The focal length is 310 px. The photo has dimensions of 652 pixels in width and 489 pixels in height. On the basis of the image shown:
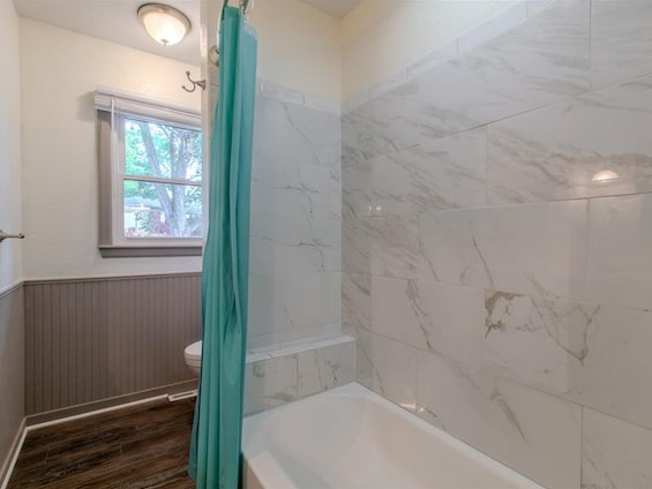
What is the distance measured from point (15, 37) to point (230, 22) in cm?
169

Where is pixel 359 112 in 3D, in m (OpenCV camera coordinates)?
(0.17, -0.69, 1.64)

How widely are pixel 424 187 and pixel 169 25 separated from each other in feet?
6.16

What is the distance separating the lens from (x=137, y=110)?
2.21 meters

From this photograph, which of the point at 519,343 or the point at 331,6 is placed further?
the point at 331,6

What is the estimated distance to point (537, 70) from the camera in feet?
3.25

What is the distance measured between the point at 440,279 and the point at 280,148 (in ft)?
3.16

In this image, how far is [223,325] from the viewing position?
1.17 m

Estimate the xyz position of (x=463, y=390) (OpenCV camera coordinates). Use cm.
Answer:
(51, 55, 120)

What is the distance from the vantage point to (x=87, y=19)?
1.93 meters

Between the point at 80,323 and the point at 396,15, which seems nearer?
the point at 396,15

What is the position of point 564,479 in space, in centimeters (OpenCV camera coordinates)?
(69, 68, 93)

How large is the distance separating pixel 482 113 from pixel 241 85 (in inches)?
35.2

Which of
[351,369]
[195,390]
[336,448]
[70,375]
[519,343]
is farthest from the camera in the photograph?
[195,390]

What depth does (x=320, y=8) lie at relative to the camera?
5.47ft

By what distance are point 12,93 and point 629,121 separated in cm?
276

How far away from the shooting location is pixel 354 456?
1.44 m

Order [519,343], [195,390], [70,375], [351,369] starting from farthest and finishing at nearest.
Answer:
[195,390], [70,375], [351,369], [519,343]

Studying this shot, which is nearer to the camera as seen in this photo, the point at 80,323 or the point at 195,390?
the point at 80,323

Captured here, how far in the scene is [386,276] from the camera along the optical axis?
151cm

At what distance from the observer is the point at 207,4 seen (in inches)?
56.1

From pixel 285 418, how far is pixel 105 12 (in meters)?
2.55

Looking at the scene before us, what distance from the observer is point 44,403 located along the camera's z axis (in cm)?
196
